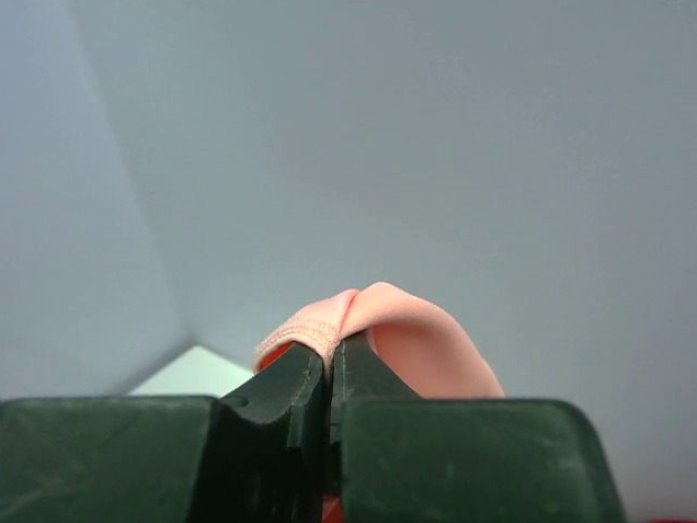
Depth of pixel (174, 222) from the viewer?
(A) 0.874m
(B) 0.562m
(A)
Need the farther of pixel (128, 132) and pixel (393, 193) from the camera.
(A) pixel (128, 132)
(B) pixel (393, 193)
(A)
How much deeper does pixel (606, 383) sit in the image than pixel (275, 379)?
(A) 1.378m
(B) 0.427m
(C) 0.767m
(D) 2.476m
(B)
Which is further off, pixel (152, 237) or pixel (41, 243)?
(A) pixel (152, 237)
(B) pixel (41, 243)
(A)
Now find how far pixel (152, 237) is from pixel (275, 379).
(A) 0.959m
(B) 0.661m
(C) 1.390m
(A)
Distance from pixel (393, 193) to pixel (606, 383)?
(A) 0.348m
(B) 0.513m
(A)
